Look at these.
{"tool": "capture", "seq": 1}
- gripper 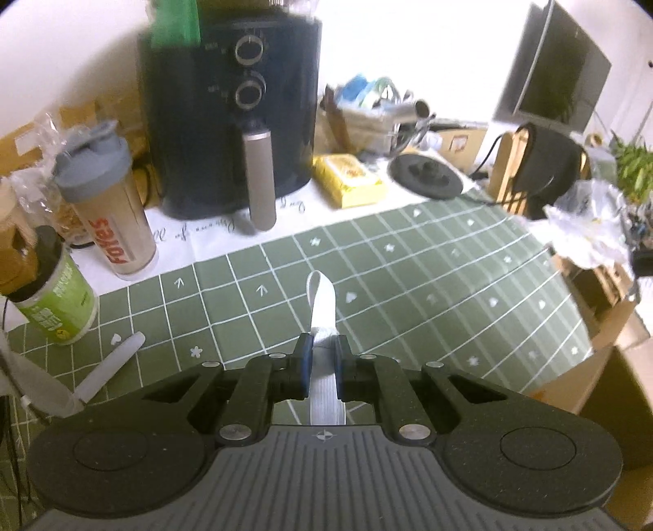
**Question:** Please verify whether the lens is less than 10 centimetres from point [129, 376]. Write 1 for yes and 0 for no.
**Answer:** 0

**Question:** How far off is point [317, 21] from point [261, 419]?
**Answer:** It comes to 39.9 centimetres.

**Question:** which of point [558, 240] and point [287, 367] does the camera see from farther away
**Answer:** Point [558, 240] is further.

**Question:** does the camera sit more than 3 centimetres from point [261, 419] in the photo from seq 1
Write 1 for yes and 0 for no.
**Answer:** 1

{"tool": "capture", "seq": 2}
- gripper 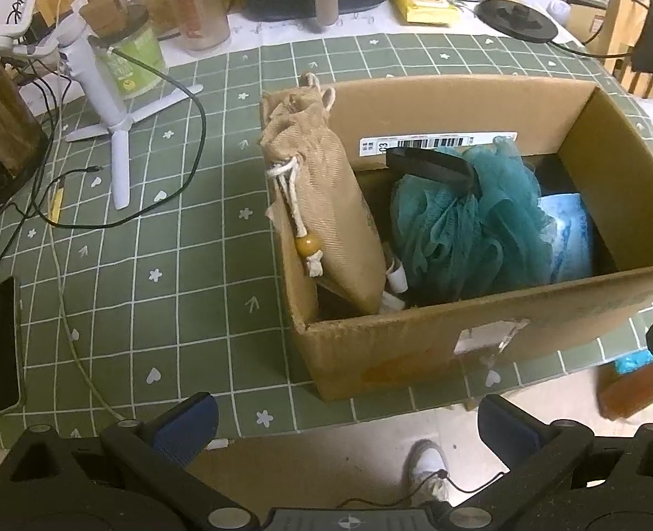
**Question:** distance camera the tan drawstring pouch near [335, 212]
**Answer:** Looks like 23.0 centimetres.

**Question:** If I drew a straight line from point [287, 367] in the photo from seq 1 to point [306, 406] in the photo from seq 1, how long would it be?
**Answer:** It's about 20.0 centimetres.

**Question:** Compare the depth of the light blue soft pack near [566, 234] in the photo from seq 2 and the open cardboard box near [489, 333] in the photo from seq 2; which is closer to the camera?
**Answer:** That's the open cardboard box.

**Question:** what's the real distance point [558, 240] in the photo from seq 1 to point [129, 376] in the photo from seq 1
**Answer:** About 83.0 centimetres.

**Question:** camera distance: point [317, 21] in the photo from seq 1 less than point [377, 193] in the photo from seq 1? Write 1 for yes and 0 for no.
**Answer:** 1

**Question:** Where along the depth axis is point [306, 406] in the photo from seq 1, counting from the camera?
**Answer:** 27.6 centimetres from the camera.

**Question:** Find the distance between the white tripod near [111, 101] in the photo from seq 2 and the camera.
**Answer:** 40.7 centimetres from the camera.

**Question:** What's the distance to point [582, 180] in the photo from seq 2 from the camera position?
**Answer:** About 28.7 centimetres from the camera.

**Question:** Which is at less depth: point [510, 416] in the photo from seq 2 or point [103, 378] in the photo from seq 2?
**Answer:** Point [510, 416] in the photo from seq 2 is closest.

